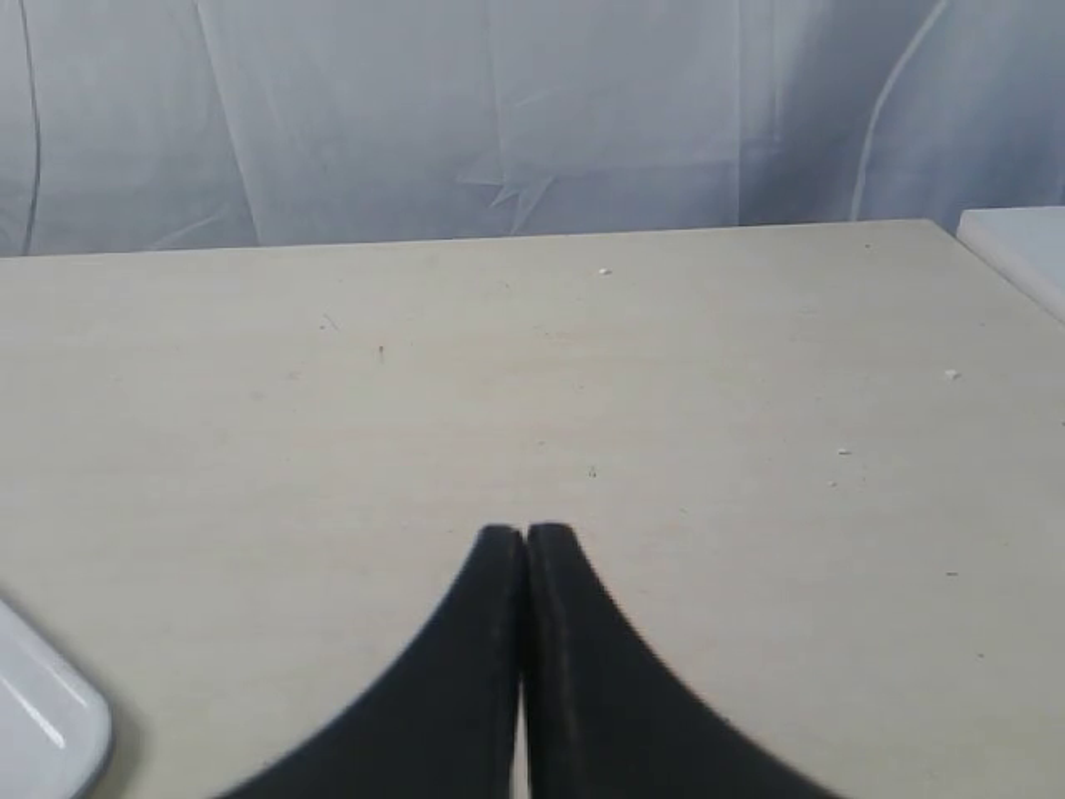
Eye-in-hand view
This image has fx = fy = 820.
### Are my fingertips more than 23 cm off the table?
No

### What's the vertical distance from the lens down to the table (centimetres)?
The lens's height over the table is 26.6 cm.

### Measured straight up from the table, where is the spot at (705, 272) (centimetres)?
Measured up from the table, the spot at (705, 272) is at 0.0 cm.

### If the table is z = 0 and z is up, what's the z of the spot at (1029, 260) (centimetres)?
The spot at (1029, 260) is 1.6 cm above the table.

